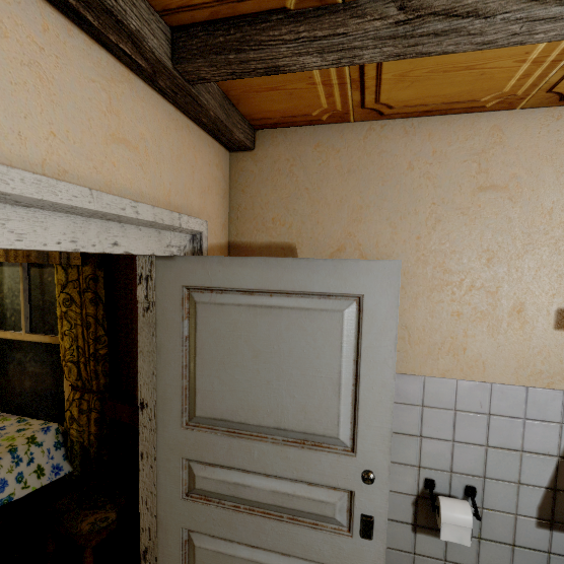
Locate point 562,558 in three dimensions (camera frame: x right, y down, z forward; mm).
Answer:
(1541, 1518, 1736)

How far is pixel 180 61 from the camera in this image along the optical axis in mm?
1197

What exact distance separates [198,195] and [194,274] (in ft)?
1.61

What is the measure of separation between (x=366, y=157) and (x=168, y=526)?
2245 mm

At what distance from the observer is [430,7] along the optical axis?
3.21ft

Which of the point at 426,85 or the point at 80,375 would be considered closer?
the point at 426,85

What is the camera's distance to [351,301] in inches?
53.2

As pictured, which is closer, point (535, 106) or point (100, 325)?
point (535, 106)

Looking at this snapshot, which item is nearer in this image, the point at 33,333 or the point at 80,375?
the point at 80,375

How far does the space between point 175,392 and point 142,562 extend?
3.29 feet

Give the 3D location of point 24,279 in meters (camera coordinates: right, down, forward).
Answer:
(-2.07, -0.02, 2.64)

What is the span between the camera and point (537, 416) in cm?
174

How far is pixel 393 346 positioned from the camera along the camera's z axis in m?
1.30

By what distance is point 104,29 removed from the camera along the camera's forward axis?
102 centimetres

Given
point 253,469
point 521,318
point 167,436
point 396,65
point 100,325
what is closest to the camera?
point 396,65

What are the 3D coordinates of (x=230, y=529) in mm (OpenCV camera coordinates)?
(-244, 1183, 1532)

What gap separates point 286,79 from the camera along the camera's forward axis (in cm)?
148

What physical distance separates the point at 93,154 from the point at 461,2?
3.99 ft

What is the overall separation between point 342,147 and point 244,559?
2.22 m

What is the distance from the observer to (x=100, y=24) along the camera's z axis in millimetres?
1001

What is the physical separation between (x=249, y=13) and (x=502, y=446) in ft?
7.74

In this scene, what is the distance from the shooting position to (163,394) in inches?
62.5

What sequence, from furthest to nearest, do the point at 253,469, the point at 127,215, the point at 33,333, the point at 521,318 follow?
1. the point at 33,333
2. the point at 521,318
3. the point at 253,469
4. the point at 127,215
